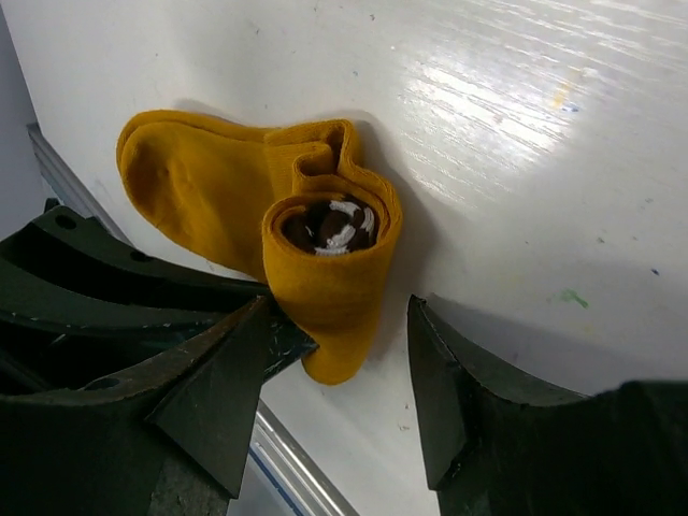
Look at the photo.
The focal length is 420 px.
Comparing the spot at pixel [153, 400] and the spot at pixel [602, 85], the more distant object is the spot at pixel [602, 85].
Looking through the camera, the spot at pixel [19, 148] is about 0.55 m away.
The spot at pixel [157, 133] is at a depth of 0.20 m.
The direct distance between the spot at pixel [423, 85] and the spot at pixel [19, 148] works out to 0.63 m.
The spot at pixel [559, 335] and the spot at pixel [153, 400] sit about 0.10 m from each other.
For the spot at pixel [559, 335] versus the spot at pixel [602, 130], closer to the camera is the spot at pixel [602, 130].
Seen from the camera, the spot at pixel [423, 85] lies at a depth of 0.12 m.
Measured point to point, the spot at pixel [157, 133] and the spot at pixel [602, 130] are 0.19 m apart.
